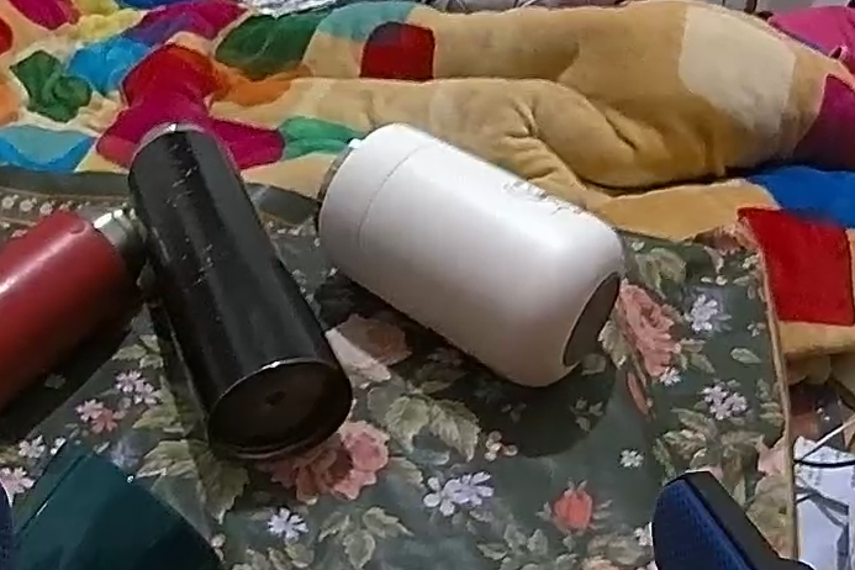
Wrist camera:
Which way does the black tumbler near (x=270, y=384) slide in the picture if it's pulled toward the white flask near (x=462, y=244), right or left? Right
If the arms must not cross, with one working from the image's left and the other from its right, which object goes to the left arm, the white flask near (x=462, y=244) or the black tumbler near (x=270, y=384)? The black tumbler
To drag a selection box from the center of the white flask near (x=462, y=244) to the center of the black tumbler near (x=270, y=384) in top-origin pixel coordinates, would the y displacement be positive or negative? Positive
